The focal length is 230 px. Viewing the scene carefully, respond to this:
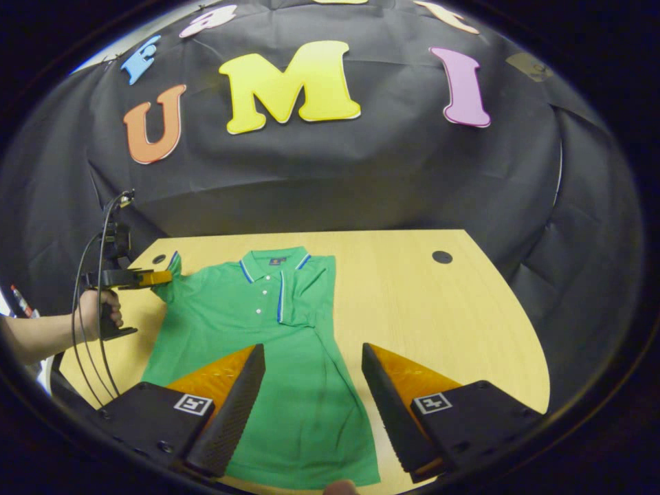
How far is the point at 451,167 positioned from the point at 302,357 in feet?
1.964

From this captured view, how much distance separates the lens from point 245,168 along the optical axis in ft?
1.743

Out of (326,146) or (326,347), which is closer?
(326,347)

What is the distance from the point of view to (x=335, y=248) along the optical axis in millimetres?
571

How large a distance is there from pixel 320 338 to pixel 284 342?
0.195 ft

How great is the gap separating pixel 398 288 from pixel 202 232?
2.122 feet

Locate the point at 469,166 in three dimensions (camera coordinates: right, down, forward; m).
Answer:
(0.384, -0.249, 0.473)

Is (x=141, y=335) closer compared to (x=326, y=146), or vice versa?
(x=141, y=335)

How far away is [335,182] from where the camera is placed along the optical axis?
552 mm

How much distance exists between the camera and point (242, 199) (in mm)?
590

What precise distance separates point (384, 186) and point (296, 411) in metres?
0.577

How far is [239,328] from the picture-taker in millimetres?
347

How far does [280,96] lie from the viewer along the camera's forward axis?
411 mm

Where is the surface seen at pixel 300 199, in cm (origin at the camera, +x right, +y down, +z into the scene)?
(-7.8, -15.1, 58.7)

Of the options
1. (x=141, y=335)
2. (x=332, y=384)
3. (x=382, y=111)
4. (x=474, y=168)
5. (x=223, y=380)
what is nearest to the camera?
(x=223, y=380)

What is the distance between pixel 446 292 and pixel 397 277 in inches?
4.51

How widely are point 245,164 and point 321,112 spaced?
0.833 ft

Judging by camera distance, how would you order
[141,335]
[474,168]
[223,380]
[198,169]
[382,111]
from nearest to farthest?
[223,380], [141,335], [382,111], [474,168], [198,169]

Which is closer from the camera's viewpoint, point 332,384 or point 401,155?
point 332,384

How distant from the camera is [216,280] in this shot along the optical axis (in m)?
0.467

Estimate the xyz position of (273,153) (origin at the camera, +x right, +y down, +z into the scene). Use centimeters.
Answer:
(-14.1, -27.5, 50.6)

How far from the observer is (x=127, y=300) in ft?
1.280

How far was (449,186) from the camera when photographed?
20.70 inches
